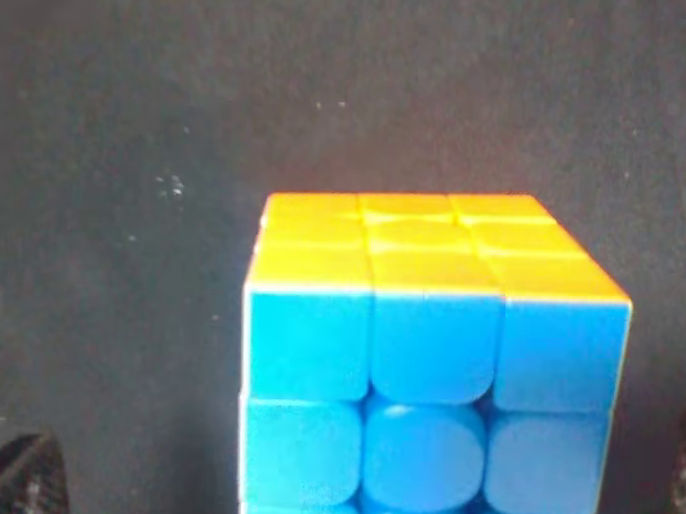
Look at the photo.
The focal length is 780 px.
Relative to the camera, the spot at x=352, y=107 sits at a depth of 16.3 centimetres.
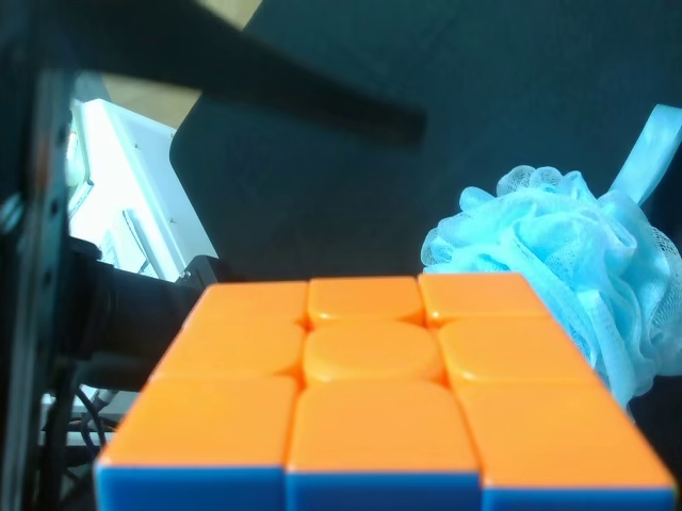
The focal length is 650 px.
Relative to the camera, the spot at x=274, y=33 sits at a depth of 62.5 centimetres.
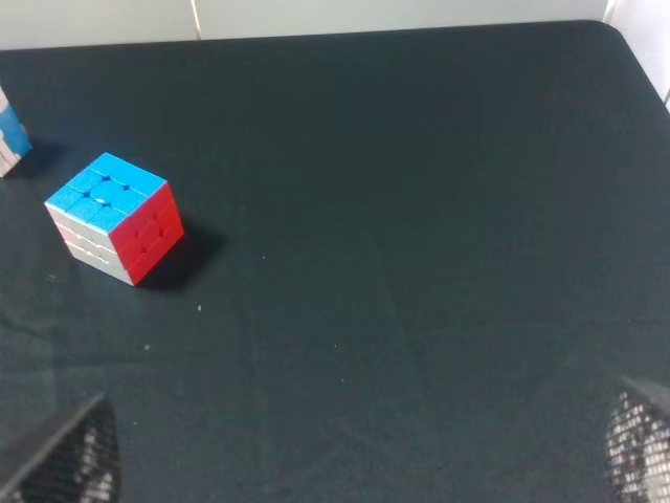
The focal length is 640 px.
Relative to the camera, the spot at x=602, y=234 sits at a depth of 47.4 centimetres.
